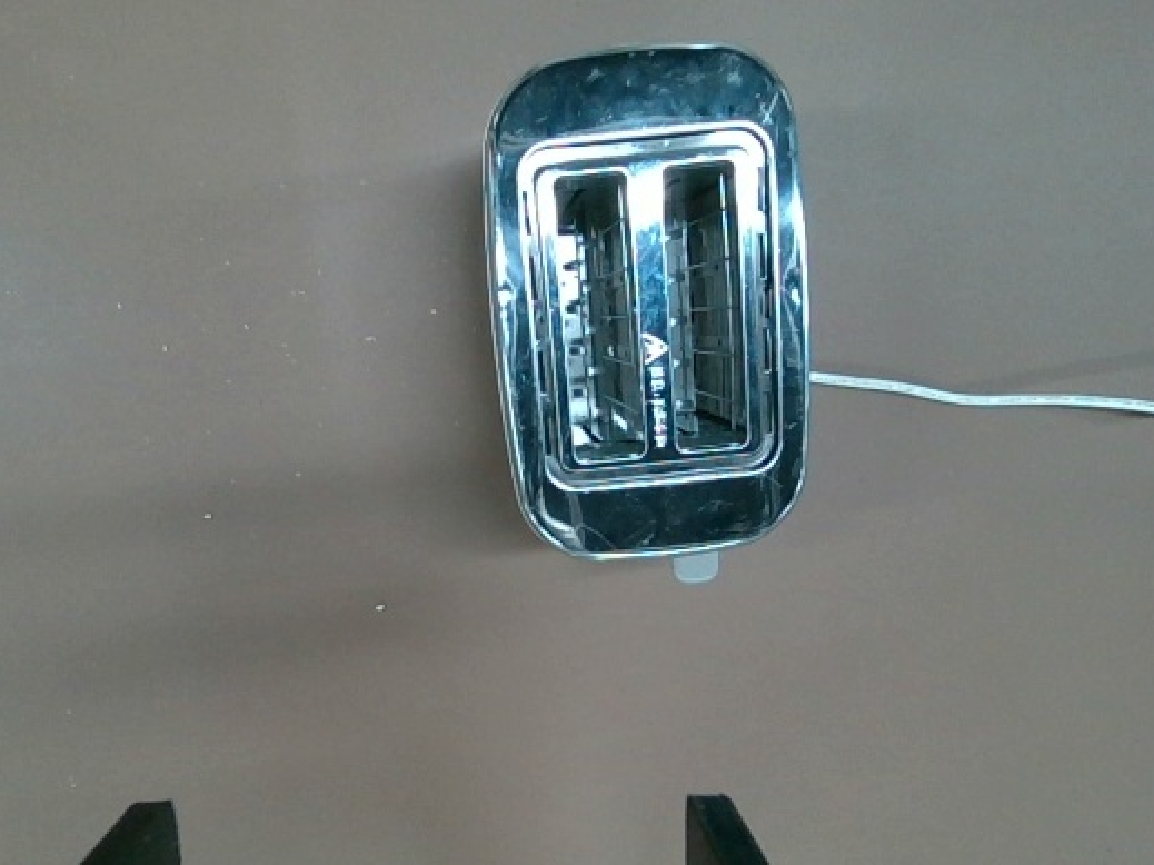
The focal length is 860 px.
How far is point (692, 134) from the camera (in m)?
0.402
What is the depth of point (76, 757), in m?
0.661
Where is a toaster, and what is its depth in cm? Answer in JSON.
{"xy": [650, 296], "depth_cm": 42.1}
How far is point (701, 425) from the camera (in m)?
0.539
